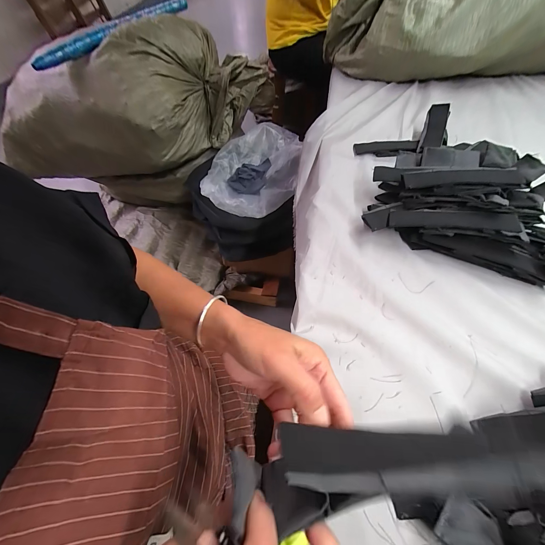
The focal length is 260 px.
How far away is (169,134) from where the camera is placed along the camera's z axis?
91.6 centimetres

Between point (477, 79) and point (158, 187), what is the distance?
1231 millimetres

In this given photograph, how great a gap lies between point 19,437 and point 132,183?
1.25 meters

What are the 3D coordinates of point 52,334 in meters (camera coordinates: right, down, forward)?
(-0.137, 0.039, 0.162)

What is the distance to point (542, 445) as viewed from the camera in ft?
0.81

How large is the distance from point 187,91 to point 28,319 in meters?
1.09

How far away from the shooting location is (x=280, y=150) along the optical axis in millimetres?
988

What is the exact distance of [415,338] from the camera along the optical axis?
37.1cm

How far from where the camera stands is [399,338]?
0.37m

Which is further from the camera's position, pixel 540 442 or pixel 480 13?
pixel 480 13

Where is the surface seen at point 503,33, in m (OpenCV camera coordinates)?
(0.571, -0.593, 0.647)

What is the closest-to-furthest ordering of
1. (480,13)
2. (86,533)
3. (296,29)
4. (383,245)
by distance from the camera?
1. (86,533)
2. (383,245)
3. (480,13)
4. (296,29)

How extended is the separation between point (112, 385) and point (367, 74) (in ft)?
3.29

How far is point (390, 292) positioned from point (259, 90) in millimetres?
999

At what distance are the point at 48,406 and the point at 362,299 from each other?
377 millimetres

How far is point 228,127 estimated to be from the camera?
1080 mm

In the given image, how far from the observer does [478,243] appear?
1.402 feet

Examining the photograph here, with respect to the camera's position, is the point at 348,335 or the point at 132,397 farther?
the point at 348,335

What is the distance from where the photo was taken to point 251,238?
0.88 metres

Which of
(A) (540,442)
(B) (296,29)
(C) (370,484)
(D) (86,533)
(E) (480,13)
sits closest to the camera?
(C) (370,484)

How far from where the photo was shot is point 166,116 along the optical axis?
867 mm

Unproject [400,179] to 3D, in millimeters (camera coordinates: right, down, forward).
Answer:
(235, -171, 480)

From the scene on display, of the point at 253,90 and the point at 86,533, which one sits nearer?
the point at 86,533
